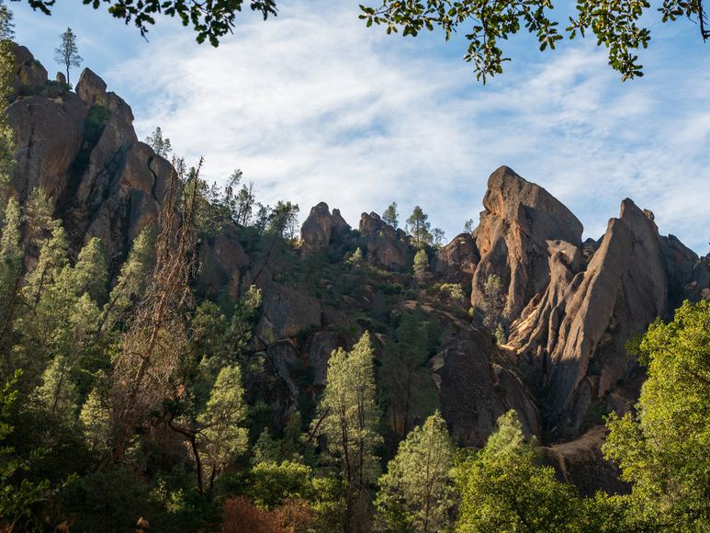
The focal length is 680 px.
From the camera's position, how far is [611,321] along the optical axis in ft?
238

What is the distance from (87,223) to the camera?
7608cm

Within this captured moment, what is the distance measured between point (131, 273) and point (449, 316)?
36060 millimetres

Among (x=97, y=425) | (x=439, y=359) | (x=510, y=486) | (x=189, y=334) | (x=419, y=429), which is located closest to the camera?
(x=510, y=486)

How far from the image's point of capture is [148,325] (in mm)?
18453

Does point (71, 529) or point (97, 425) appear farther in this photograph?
point (97, 425)

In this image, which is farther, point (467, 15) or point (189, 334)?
point (189, 334)

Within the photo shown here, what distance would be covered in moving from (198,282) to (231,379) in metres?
31.2

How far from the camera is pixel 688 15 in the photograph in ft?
21.1

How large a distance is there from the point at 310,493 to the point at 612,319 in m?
51.0

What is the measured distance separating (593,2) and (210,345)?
5087cm

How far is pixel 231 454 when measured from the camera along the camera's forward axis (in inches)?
1500

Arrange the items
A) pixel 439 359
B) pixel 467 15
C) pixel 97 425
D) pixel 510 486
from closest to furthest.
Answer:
pixel 467 15 < pixel 510 486 < pixel 97 425 < pixel 439 359

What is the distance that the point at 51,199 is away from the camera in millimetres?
72380

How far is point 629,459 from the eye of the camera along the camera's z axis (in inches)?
709

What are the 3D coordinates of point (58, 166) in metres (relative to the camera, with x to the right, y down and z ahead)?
(-32.59, -11.01, 77.99)

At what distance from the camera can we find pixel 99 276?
203ft

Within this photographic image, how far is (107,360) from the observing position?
126ft

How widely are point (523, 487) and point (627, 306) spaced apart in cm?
6073

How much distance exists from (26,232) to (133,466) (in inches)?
2198

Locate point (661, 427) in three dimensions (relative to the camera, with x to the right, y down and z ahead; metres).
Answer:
(8.33, 4.38, 17.70)

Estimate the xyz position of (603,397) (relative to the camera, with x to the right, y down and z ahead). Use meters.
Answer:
(24.63, 12.97, 64.99)

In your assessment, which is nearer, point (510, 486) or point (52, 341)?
point (510, 486)
